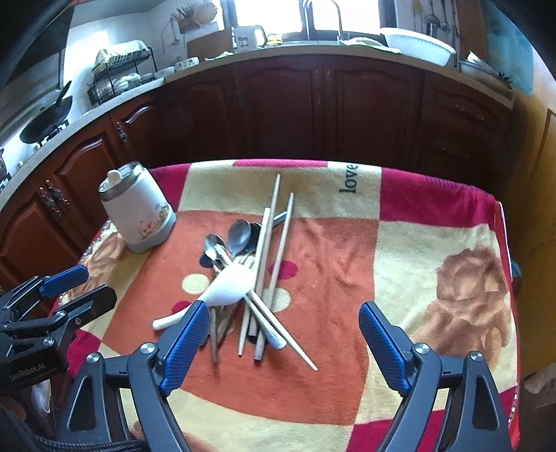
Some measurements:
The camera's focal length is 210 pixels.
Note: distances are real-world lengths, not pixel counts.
**Question:** The point at (243,408) and the point at (219,136): distance?
**Answer:** 116.6 centimeters

**Question:** Which would the camera see as farther away: the point at (243,408) or the point at (376,125)?
**Answer:** the point at (376,125)

**Question:** How far off is the point at (431,288) from whoever took this picture?
**Answer:** 21.7 centimeters

**Question:** Say which is more distant from the camera: the point at (222,138) or the point at (112,283).
**Answer:** the point at (222,138)

